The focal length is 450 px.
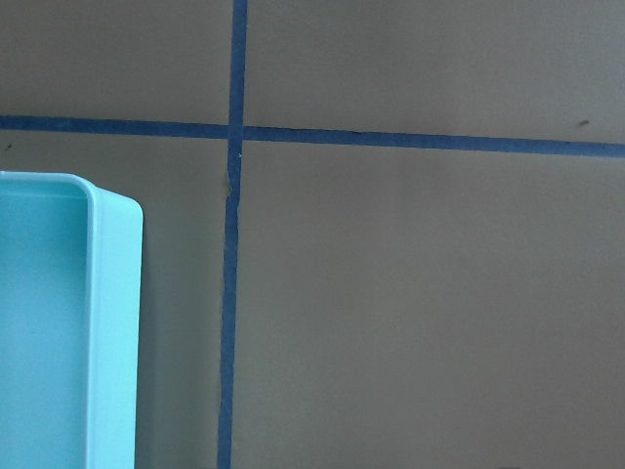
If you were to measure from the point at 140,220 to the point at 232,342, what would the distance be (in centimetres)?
11.1

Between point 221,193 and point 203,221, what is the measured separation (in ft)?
0.078

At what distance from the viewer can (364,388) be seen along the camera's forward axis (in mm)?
340

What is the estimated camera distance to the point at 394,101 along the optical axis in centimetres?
33.3

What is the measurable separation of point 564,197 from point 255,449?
30.0cm

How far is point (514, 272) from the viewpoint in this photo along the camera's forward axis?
1.119 feet

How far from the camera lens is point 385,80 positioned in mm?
332

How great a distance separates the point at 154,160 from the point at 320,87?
5.19 inches

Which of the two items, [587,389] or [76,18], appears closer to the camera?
[76,18]

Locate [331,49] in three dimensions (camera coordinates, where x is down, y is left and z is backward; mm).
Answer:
(-134, -13, -330)

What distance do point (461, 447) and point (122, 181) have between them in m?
0.322

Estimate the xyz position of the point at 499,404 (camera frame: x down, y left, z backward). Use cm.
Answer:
(13.0, -14.2, -34.4)

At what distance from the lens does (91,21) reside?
32.2 cm

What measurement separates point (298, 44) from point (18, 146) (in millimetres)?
214

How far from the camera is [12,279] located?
322 millimetres

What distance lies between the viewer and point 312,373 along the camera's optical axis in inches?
13.29

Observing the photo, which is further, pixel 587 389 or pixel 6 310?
pixel 587 389

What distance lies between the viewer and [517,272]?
341mm

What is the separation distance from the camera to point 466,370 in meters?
0.342

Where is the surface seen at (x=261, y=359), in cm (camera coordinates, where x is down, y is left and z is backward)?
(9.4, 3.9, -33.6)
